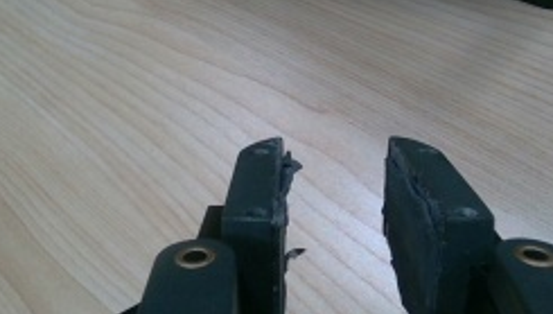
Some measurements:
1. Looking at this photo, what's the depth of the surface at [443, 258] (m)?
0.075 metres
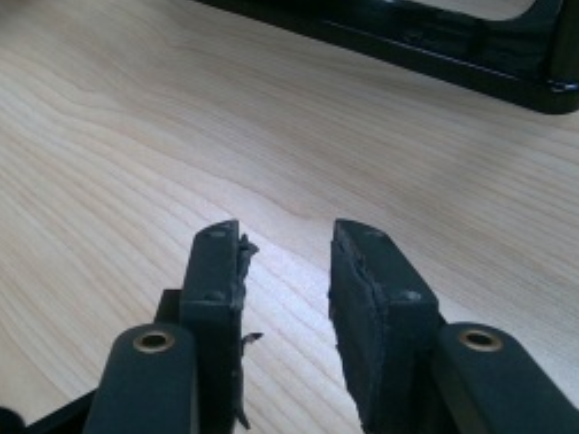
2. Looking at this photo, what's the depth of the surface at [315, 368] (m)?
0.176 metres
